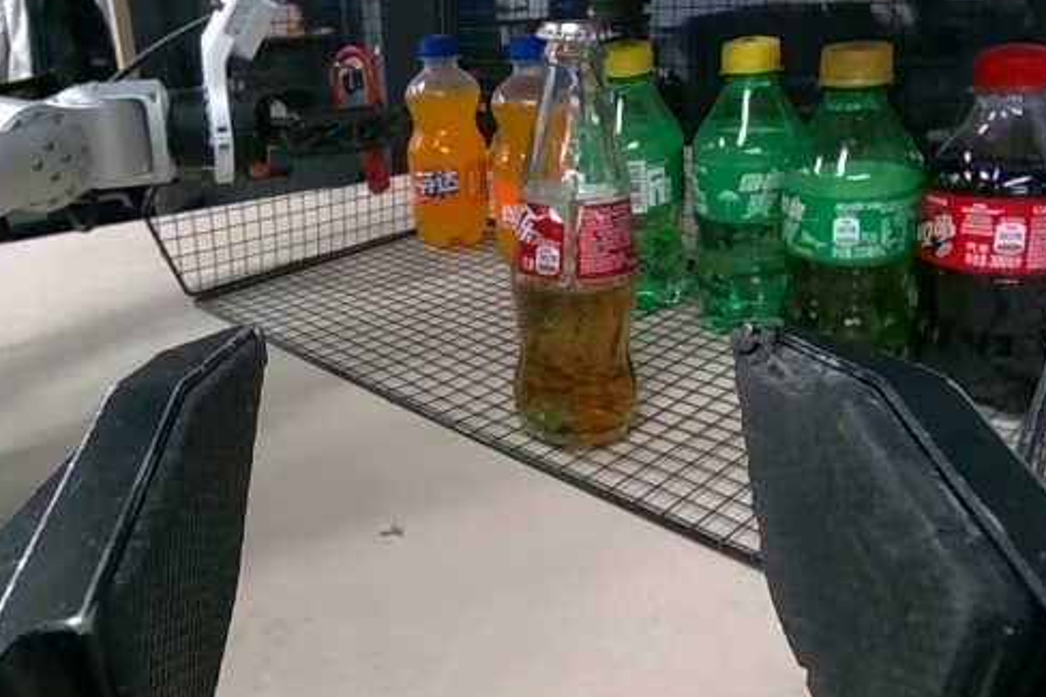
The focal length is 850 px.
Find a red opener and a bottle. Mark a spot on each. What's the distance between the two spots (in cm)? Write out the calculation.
Red opener: pixel (350, 58), depth ~ 60.0 cm
Bottle: pixel (575, 275), depth ~ 34.9 cm
Gap in the image plane ~ 19.0 cm
Depth gap = 60.0 - 34.9 = 25.1 cm
Total distance = sqrt(gap in the image plane**2 + depth gap**2) = sqrt(19.0**2 + 25.1**2) = 31.5 cm
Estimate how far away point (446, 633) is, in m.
0.272
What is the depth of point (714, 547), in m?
0.305
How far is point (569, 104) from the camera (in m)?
0.351
